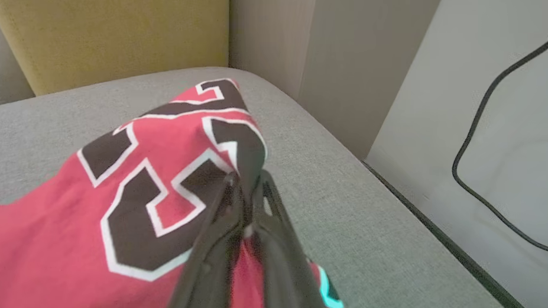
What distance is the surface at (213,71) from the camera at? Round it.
15 inches
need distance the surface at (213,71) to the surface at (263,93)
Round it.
3 inches
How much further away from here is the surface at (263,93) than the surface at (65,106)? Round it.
3 inches
